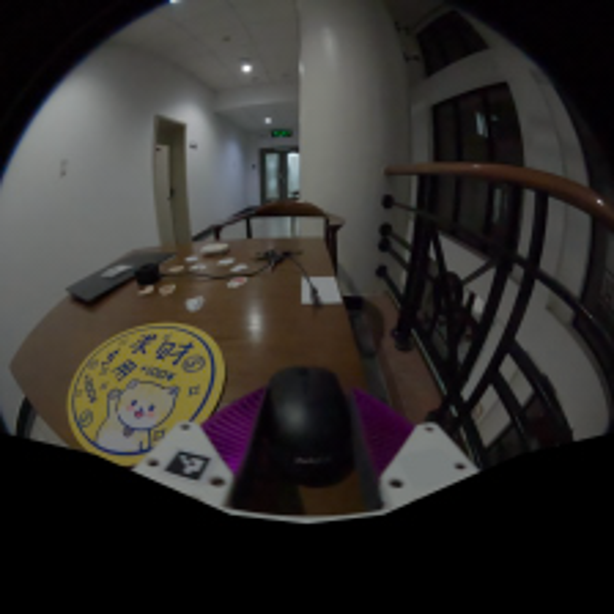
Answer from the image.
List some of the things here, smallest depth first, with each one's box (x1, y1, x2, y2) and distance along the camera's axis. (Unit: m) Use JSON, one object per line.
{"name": "round yellow mouse pad", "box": [69, 323, 225, 466], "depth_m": 0.199}
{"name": "small sticker", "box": [186, 296, 206, 312], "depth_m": 0.355}
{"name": "white paper", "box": [302, 277, 343, 304], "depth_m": 0.397}
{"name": "small black object", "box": [134, 263, 162, 285], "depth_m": 0.416}
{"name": "wooden chair", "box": [214, 200, 345, 271], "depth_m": 1.276}

